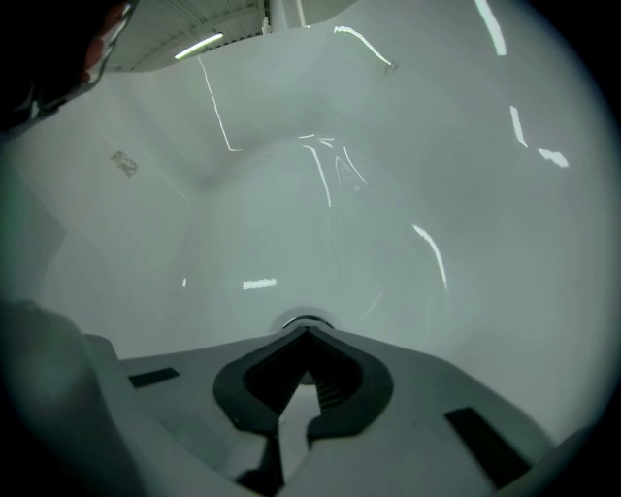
dist the point at (186, 158) to the point at (294, 185) (centimeters) ... 41.4
estimated depth of the point at (186, 158) (centimeters) ... 37.7
the point at (237, 185) depth from viewpoint (centimeters) ... 42.2
the point at (240, 141) to the point at (276, 192) straight line (centimeters) ... 25.7
sensor-to-point at (276, 192) distance (centimeters) ... 42.4
the point at (237, 185) to the point at (240, 205) dist (centimeters) ... 7.3
the point at (224, 142) depth from viewpoint (centimeters) ... 40.9
